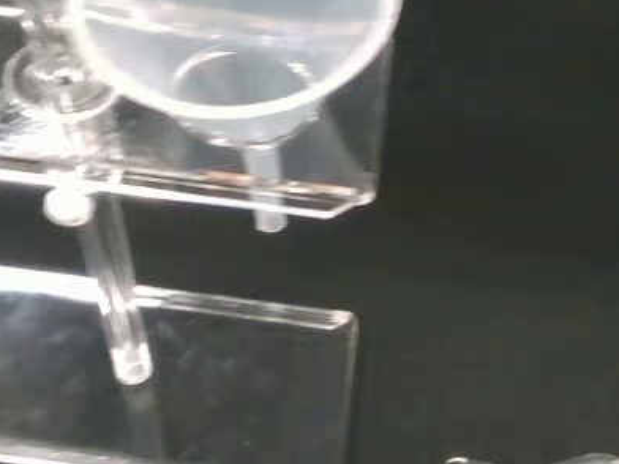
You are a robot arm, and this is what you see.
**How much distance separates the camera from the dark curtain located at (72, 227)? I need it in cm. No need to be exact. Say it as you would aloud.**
Not in this picture.

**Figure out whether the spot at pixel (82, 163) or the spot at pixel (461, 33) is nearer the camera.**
The spot at pixel (82, 163).

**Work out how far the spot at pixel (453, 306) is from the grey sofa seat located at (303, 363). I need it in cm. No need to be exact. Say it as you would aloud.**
No grey sofa seat visible.

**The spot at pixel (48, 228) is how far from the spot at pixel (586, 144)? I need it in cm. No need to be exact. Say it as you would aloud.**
Thirty centimetres.

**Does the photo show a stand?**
Yep.

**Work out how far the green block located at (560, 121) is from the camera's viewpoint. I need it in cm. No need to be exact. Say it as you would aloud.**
No green block visible.

